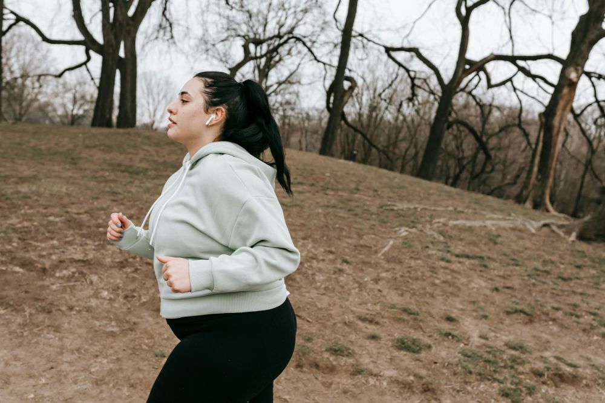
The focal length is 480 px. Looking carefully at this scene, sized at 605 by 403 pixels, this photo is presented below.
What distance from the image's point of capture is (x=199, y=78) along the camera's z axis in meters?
1.71

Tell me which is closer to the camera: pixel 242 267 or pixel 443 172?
pixel 242 267

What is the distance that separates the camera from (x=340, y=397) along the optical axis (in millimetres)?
3320

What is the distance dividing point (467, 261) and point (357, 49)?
41.0 feet

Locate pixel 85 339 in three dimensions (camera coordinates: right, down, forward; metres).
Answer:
(-1.65, 1.05, 3.65)

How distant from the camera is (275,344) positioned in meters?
1.51

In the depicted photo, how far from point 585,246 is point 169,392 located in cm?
863

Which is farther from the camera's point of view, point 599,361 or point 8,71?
point 8,71

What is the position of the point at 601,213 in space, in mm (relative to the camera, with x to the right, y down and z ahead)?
(5417, 219, 8695)

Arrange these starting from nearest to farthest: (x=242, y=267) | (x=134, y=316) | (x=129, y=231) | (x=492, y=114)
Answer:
(x=242, y=267)
(x=129, y=231)
(x=134, y=316)
(x=492, y=114)

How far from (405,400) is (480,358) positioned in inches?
37.6

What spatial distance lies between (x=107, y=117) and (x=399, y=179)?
860 centimetres

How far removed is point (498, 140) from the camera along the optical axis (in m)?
33.3

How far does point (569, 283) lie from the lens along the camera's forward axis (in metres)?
6.23

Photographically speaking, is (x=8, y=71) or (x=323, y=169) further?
(x=8, y=71)

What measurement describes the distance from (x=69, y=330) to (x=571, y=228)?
885 cm

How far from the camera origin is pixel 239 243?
1.47 metres

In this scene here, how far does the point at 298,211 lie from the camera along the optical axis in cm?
809

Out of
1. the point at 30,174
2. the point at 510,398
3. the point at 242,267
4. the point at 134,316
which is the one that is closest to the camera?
the point at 242,267

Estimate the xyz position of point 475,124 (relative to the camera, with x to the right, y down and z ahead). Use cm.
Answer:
(1157, -513, 3206)

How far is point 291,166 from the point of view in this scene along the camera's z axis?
11906mm

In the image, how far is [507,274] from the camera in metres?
6.27

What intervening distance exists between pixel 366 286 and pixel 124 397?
2990mm
